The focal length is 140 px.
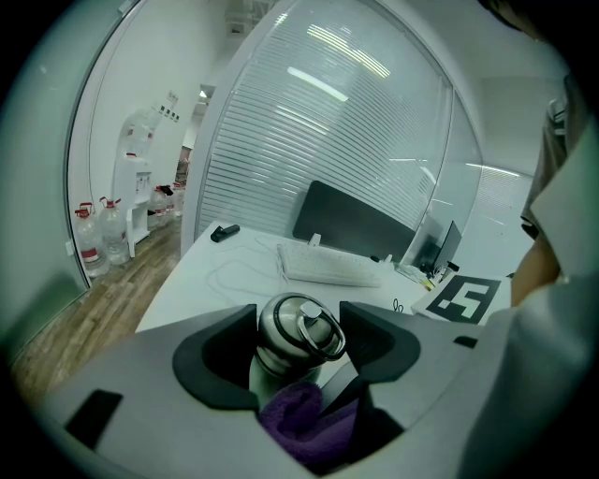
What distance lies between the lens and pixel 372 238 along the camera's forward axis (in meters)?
0.685

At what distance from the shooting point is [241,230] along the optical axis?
48.8cm

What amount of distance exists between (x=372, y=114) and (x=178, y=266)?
0.891 meters

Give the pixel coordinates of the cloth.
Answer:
[301, 420]

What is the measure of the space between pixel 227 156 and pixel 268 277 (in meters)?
0.437

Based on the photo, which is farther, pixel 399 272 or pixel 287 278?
pixel 399 272

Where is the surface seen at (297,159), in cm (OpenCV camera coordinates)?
(-0.5, -30.0, 50.2)

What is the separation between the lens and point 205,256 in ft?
0.952

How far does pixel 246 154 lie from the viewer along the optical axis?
17.65 inches

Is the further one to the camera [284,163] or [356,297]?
[284,163]

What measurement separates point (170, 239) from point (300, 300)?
2.010 metres

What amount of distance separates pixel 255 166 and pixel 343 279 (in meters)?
0.480

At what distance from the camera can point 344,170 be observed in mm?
569

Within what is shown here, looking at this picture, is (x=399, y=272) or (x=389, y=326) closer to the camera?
(x=389, y=326)

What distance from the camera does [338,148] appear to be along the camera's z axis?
1.712 feet

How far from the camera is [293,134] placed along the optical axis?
46.0 centimetres

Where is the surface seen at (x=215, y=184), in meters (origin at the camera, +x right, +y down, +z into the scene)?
(-0.304, -0.194, 0.459)

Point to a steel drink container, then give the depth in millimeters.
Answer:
(299, 335), 87 millimeters

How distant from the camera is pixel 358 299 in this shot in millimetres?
350
